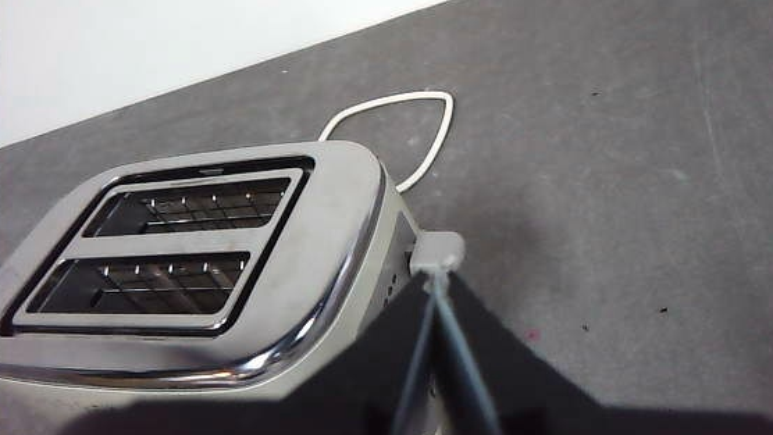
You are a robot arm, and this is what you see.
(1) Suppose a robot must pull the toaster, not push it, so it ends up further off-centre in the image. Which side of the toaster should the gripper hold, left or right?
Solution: left
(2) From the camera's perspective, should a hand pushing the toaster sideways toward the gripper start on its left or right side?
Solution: left
